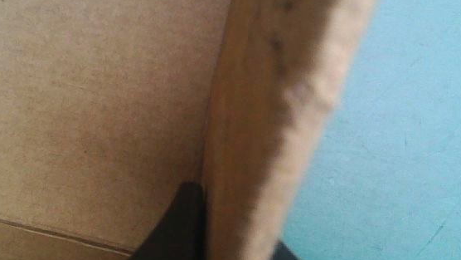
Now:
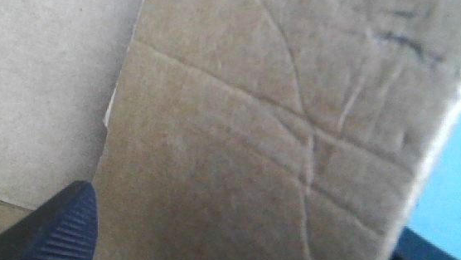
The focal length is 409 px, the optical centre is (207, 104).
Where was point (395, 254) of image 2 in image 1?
on the gripper
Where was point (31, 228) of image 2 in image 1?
on the gripper
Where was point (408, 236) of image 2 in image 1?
on the gripper
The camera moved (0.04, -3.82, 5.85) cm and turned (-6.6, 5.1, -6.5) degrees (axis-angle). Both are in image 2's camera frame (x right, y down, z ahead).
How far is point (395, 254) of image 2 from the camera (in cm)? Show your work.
Match in image 1: it moves with the camera, so can't triangulate
Estimated depth ≈ 8.3 cm
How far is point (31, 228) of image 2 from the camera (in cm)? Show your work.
Match in image 1: it moves with the camera, so can't triangulate
Estimated depth ≈ 9.0 cm
